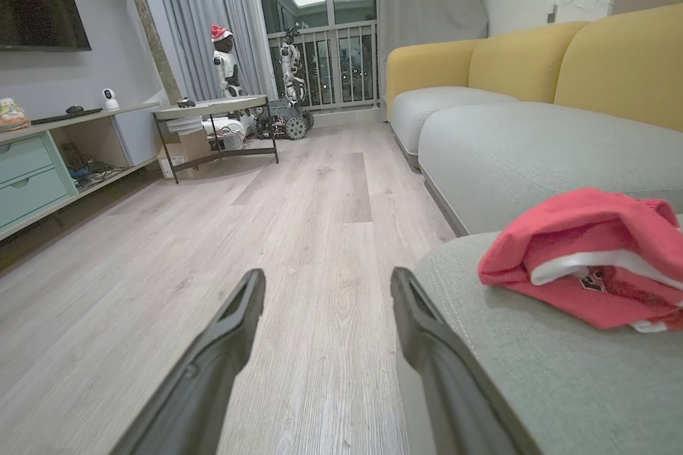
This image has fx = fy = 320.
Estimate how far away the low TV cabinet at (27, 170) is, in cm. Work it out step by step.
Real size ≈ 38.2 cm
Edge pixels: (7, 132), (50, 214)
Apparent size = √((50 − 7)² + (214 − 132)²) = 93 px
Depth = focal length × real size ÷ apparent size = 320 × 38.2 ÷ 93 = 131.4 cm
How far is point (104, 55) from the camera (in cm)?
234.2
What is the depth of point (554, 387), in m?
0.243
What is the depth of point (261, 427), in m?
0.609
